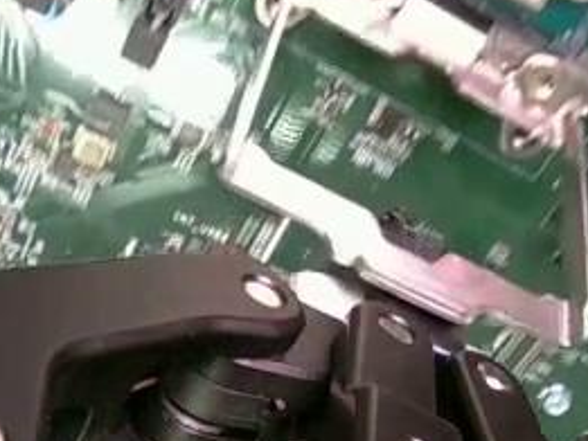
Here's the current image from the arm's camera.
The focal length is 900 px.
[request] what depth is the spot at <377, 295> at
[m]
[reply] ~0.149 m
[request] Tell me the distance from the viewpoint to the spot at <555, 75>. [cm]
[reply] ~17.2 cm
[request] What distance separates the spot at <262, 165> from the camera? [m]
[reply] ~0.190 m
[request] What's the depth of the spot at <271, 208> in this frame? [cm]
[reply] ~19.4 cm
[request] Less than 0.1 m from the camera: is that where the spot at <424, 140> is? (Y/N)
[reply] N
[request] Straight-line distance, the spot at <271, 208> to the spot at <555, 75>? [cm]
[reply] ~6.4 cm
